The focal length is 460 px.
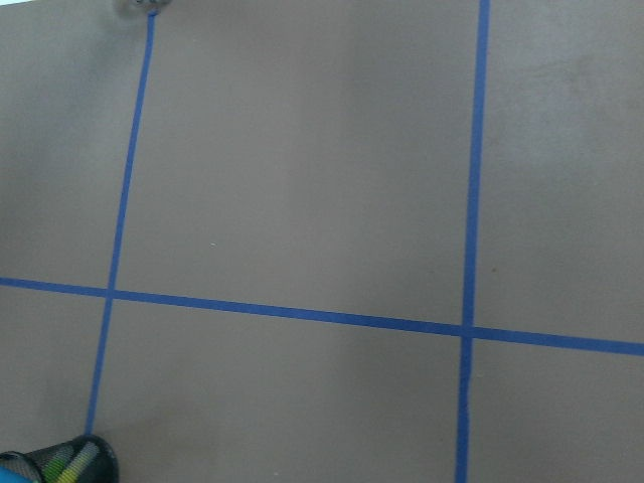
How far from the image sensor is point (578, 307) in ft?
1.286

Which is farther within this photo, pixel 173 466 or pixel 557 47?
pixel 173 466

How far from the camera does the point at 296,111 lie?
0.506 metres

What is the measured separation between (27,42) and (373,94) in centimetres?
51.8

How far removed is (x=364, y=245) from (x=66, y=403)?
0.386m

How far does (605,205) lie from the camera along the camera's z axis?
1.310ft

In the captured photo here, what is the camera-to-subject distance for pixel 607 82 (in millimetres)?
416

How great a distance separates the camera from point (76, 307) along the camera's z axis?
1.794 feet

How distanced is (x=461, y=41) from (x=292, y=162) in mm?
209

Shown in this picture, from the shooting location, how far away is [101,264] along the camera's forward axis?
547mm

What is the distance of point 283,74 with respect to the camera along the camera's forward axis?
20.44 inches

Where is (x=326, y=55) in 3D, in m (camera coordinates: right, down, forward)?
(0.005, -0.201, 0.507)

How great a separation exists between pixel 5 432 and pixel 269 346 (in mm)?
352

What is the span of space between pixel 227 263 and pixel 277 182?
101mm

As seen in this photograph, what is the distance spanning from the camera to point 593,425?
0.374 meters

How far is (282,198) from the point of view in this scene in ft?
1.615

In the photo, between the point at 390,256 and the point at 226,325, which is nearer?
the point at 390,256

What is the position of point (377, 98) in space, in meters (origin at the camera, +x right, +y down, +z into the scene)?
(0.058, -0.147, 0.480)

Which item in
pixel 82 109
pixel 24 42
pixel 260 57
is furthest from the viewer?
pixel 24 42

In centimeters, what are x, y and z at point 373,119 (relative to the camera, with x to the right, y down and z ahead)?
(5.3, -12.4, 47.8)

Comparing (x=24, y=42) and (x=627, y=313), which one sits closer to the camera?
(x=627, y=313)

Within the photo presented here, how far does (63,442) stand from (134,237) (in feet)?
0.793

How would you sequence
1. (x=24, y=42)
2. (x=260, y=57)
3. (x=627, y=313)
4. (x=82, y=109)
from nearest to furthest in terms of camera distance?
(x=627, y=313) < (x=260, y=57) < (x=82, y=109) < (x=24, y=42)
